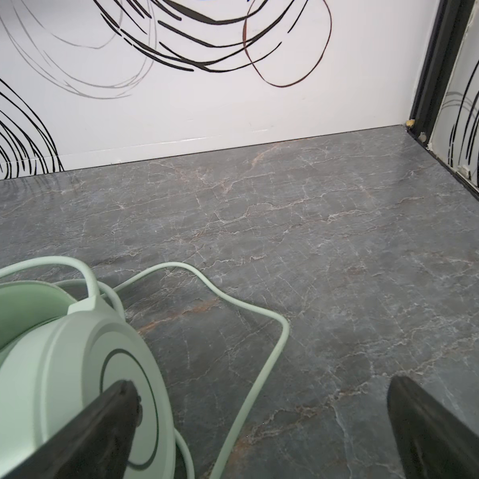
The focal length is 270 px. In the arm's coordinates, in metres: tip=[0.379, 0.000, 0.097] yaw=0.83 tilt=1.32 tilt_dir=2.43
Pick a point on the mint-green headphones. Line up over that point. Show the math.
Mint-green headphones: pixel (13, 348)
Where the gripper would land: (273, 456)
Offset right in the picture ≈ -0.098 m
Offset up in the picture ≈ 0.016 m
Picture right, in the arm's axes = (cos(yaw), sin(yaw)) = (cos(0.83), sin(0.83)) = (0.675, 0.738)
Picture up, in the arm's axes = (-sin(yaw), cos(yaw)) = (-0.738, 0.675)
Move = offset right · picture right + offset up · picture up = -0.098 · (0.675, 0.738) + 0.016 · (-0.738, 0.675) = (-0.078, -0.062) m
New position = tip + move = (0.379, 0.000) + (-0.078, -0.062) = (0.301, -0.062) m
Distance to move = √((-0.078)² + (-0.062)²) = 0.100 m
Lined up before moving (within 0.02 m)? 0.100 ≥ 0.02, so no
